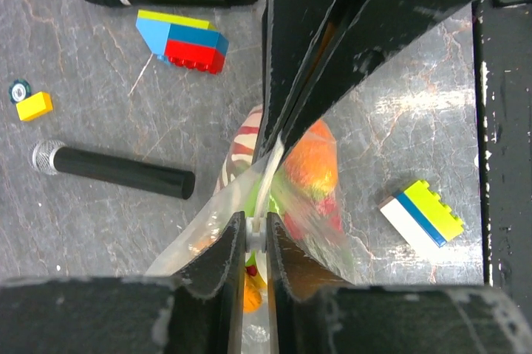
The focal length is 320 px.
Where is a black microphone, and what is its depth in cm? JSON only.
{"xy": [167, 181], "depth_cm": 38.3}
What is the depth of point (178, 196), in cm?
38.5
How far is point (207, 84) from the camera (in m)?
0.40
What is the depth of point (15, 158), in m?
0.48
